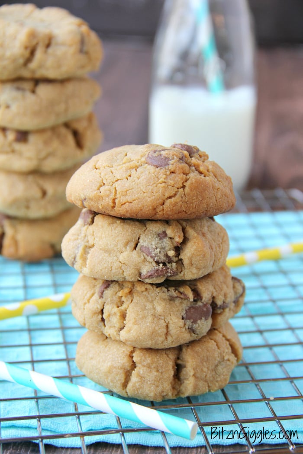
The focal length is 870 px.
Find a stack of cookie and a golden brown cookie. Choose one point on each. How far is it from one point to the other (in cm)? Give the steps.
Stack of cookie: pixel (153, 271), depth ≈ 31.7 cm
Golden brown cookie: pixel (157, 307), depth ≈ 32.6 cm
Offset in the image plane ≈ 1.4 cm
Depth offset = 32.6 - 31.7 = 0.9 cm
Straight-line distance = √(offset in the image plane² + depth offset²) = √(1.4² + 0.9²) = 1.7 cm
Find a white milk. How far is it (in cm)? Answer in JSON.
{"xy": [207, 124], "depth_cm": 55.3}
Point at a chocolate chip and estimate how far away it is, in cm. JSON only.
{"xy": [158, 273], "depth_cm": 31.7}
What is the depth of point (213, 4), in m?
0.547
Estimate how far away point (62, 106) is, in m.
0.431
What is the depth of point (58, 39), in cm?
42.6
